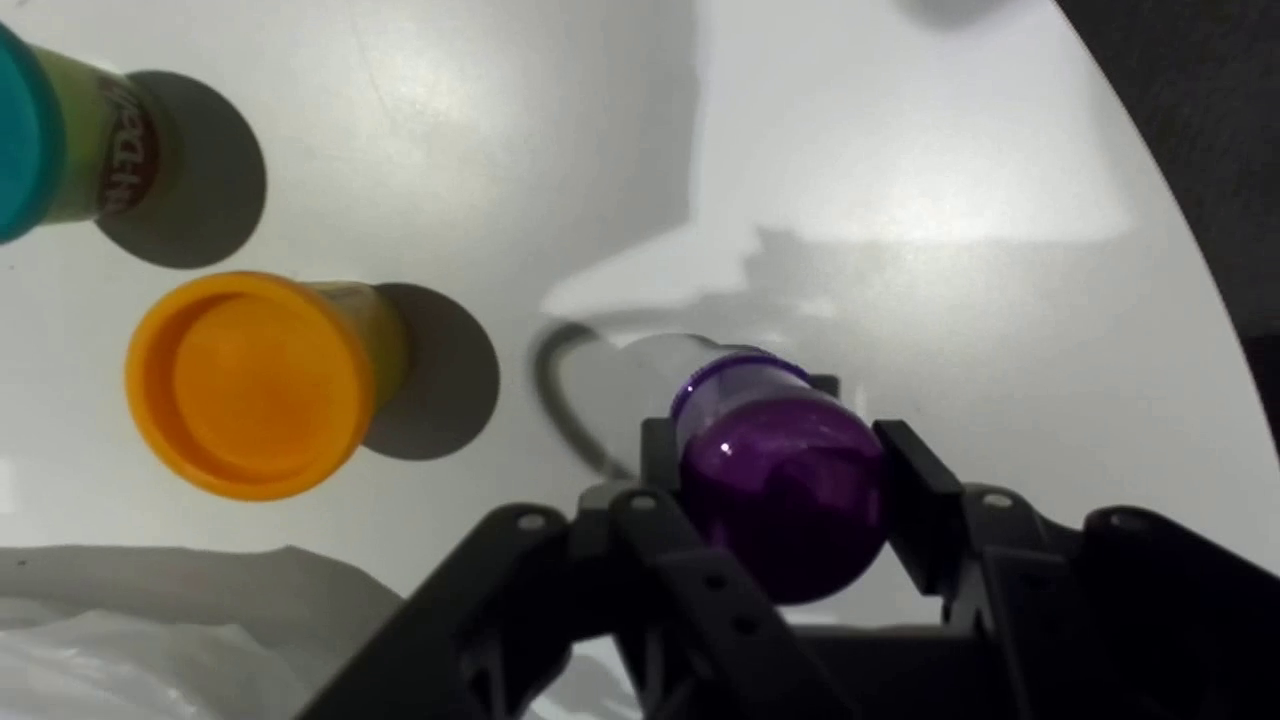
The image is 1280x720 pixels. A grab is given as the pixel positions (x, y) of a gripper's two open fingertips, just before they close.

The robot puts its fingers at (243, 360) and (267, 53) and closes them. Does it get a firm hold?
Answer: No

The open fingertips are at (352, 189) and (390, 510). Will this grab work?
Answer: Yes

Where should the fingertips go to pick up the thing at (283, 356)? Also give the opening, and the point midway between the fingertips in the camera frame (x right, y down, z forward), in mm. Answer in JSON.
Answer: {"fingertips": [[229, 227], [381, 481]], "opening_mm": 73, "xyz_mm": [-85, -1, 186]}

